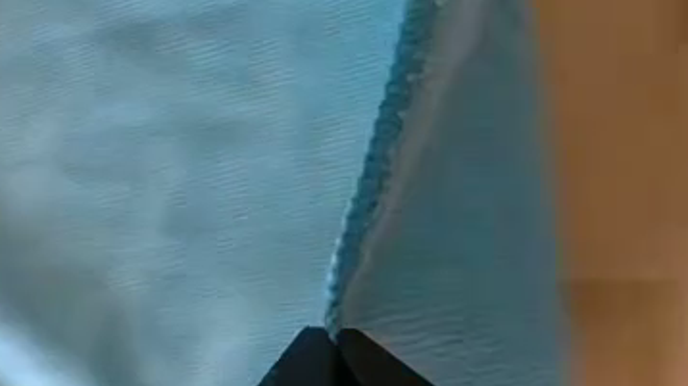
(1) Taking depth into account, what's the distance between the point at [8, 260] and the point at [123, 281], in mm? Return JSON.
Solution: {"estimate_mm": 49}
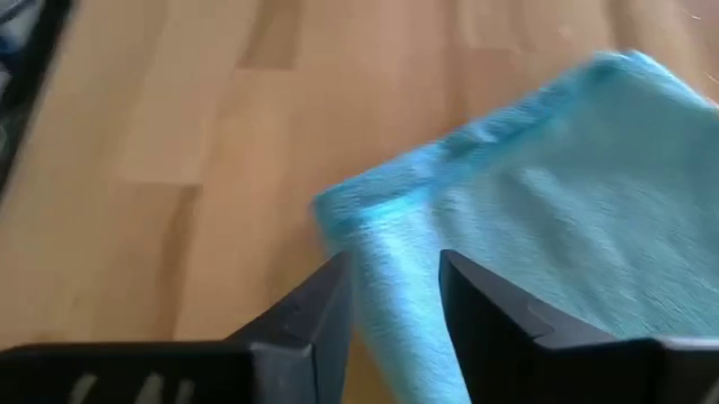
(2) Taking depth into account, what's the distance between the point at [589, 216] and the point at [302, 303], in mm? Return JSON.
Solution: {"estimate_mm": 159}
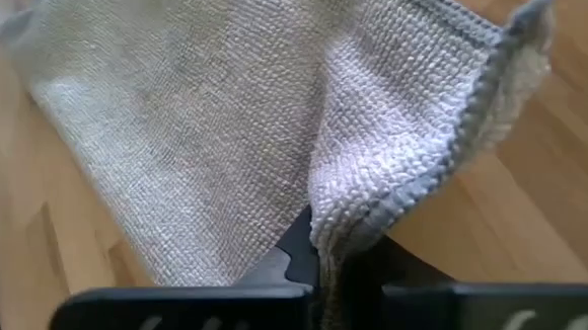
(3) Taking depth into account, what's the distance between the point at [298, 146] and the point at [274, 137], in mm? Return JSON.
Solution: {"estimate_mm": 11}
